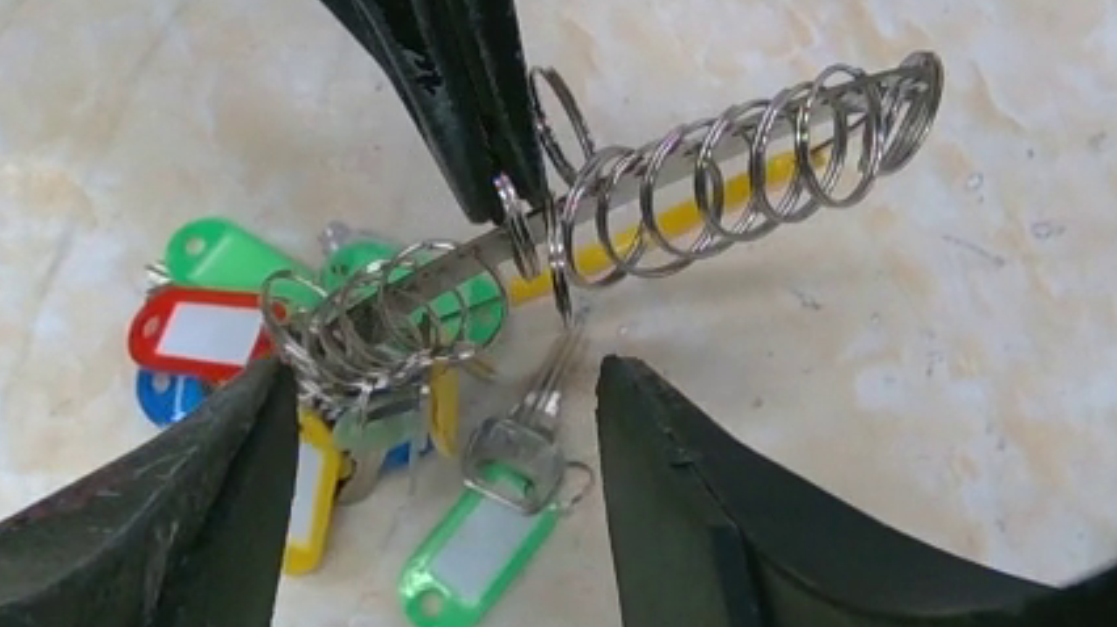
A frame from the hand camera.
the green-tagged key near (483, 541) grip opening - 0.023 m.
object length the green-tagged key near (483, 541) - 0.036 m.
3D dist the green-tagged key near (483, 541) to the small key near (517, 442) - 0.026 m.
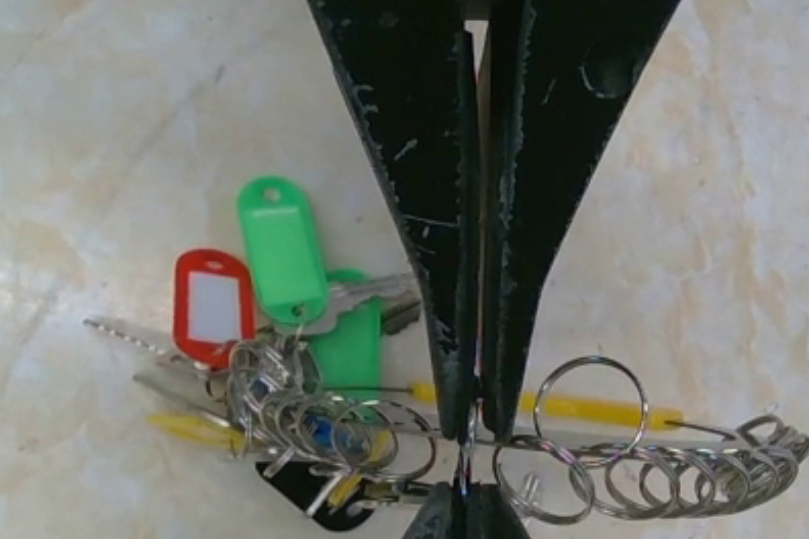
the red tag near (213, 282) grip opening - 0.023 m.
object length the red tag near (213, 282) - 0.037 m.
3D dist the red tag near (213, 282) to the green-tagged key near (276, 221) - 0.027 m.
